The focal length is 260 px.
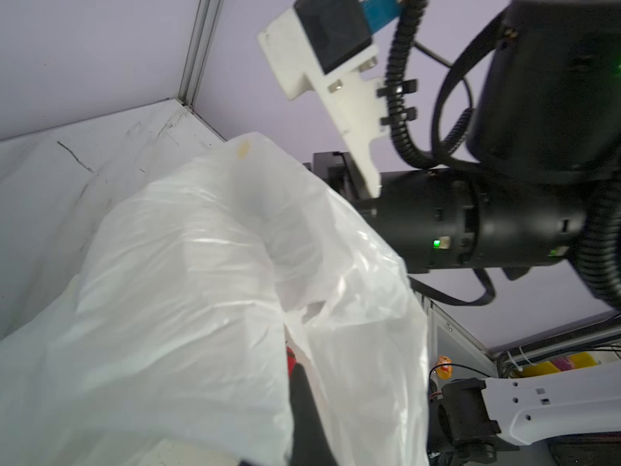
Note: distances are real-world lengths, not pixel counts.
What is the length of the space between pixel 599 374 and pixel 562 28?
0.398 m

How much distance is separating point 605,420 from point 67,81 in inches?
31.36

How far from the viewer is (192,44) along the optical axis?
557 mm

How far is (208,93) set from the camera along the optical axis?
630mm

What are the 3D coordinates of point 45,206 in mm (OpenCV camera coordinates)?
(-353, -33, 327)

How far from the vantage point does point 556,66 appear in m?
0.103

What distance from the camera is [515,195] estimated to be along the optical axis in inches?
5.64

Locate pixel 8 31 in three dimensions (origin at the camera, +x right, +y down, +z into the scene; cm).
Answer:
(-36.3, -22.7, 28.8)

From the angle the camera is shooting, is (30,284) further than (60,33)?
No

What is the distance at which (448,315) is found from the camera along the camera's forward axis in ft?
2.394

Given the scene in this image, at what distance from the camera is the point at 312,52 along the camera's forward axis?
117 mm

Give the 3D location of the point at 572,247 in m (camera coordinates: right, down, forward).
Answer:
(0.133, 0.007, 0.146)

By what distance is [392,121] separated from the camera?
0.137m

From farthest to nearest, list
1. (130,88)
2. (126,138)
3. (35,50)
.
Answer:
(130,88) > (126,138) > (35,50)

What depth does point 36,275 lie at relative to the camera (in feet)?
0.935

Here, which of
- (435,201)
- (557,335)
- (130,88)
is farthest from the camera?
(557,335)

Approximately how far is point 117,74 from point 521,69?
0.586 meters

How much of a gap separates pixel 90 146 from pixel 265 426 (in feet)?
1.711

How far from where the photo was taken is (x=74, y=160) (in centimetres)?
38.2

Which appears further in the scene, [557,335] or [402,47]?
[557,335]

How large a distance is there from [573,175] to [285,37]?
136mm

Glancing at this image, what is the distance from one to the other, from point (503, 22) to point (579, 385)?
1.306 feet

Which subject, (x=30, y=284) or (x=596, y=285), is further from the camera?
(x=30, y=284)
